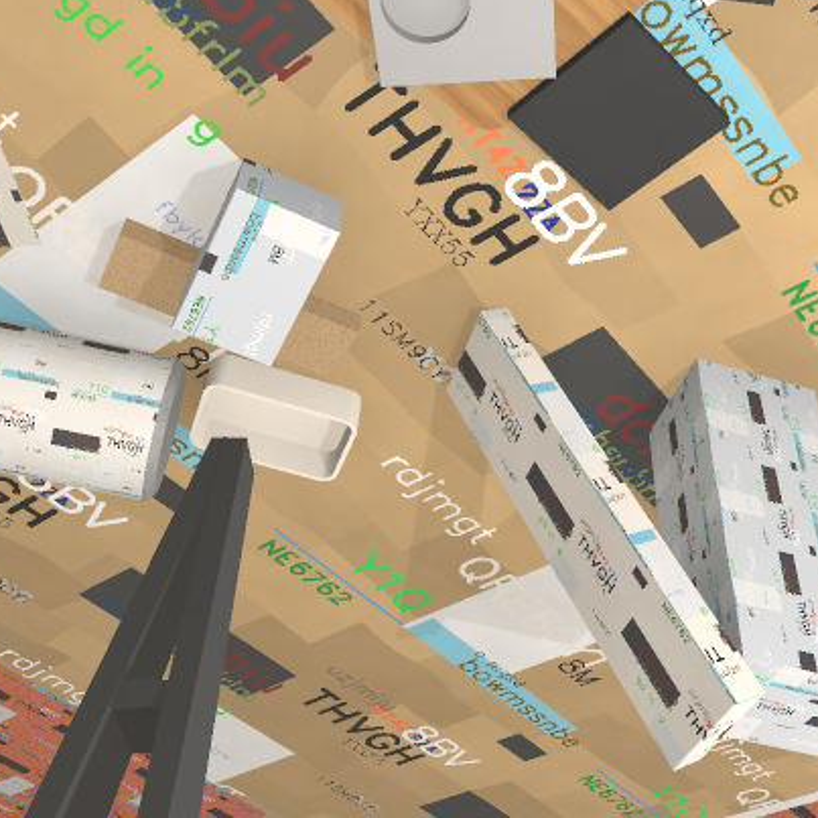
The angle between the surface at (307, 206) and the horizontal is 78 deg.
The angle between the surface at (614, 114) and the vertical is 90 deg.
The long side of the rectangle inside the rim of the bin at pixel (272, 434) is 8 cm.
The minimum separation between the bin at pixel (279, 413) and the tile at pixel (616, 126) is 18 cm.
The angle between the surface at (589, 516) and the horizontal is 59 deg.
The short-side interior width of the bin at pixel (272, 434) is 5 cm.
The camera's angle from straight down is 46 deg.
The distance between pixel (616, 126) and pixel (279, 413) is 25 cm.
